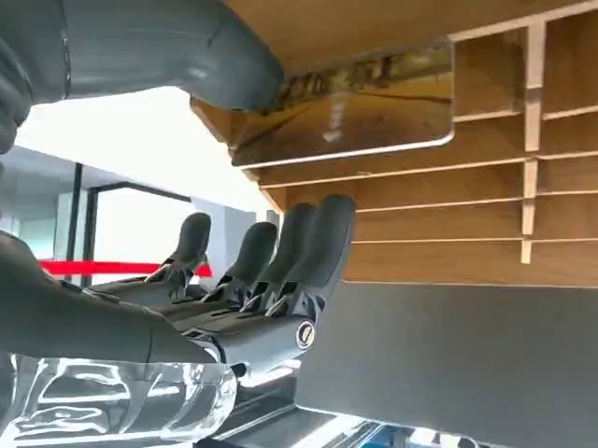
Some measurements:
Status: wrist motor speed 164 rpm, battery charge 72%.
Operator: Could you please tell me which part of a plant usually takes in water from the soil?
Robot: The roots
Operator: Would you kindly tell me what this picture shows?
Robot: Dark grey robotic fingers and clear, shiny plastic-looking objects are seen close up, with a brown slatted surface, a plain grey surface and a bright room behind them.
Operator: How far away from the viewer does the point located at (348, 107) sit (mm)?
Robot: The depth at the point located at (348, 107) is 103 millimetres.
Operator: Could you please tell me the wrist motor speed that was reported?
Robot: The wrist motor speed is 164 rpm.
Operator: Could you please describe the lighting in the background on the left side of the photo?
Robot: Very bright and overexposed
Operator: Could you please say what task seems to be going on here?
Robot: A robotic hand appears to be handling or reaching for a clear, shiny object.
